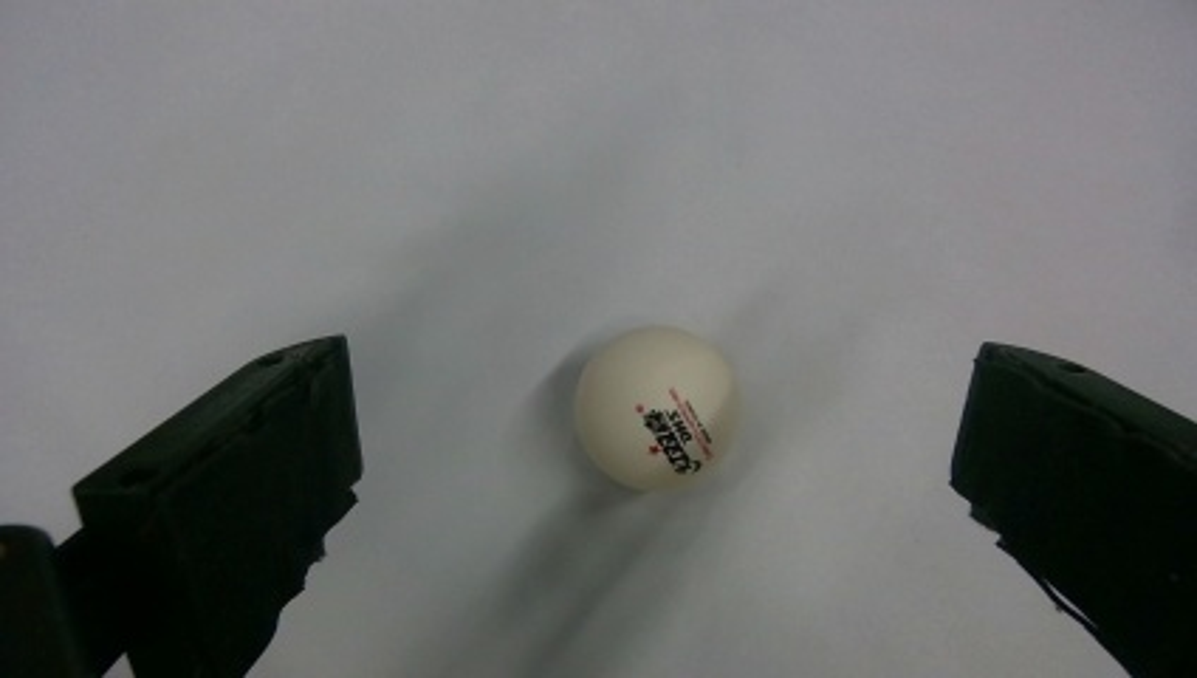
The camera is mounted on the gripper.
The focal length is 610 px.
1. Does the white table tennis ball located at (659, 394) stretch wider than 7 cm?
no
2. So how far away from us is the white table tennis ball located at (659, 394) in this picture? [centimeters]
around 13.1 cm
